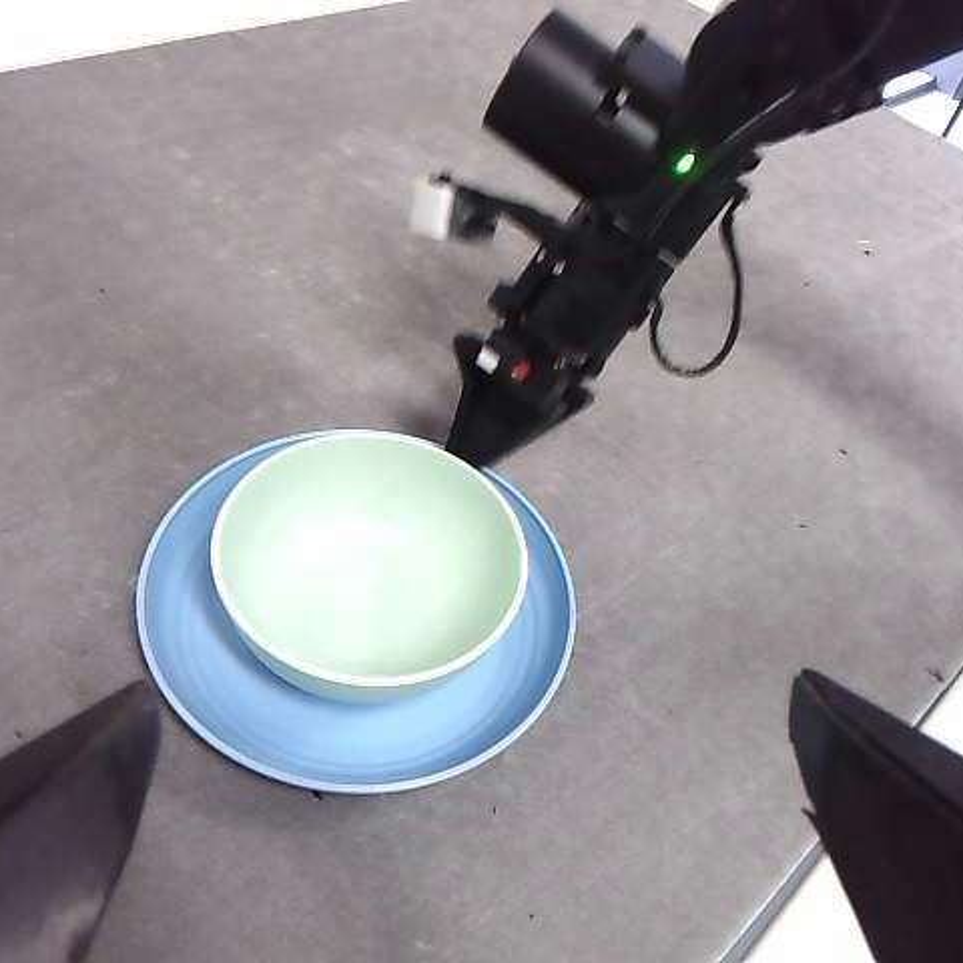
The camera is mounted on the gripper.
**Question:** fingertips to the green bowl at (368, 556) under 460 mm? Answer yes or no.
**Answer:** Yes

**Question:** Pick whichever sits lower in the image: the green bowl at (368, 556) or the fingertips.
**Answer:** The fingertips

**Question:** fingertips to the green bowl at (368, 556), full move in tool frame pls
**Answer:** 57 mm to the left, 127 mm down and 316 mm forward

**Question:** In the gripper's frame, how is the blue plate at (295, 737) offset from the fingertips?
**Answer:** 79 mm to the left, 168 mm down and 223 mm forward

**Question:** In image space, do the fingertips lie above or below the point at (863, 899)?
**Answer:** Above

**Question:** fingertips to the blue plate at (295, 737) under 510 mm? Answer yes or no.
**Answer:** Yes

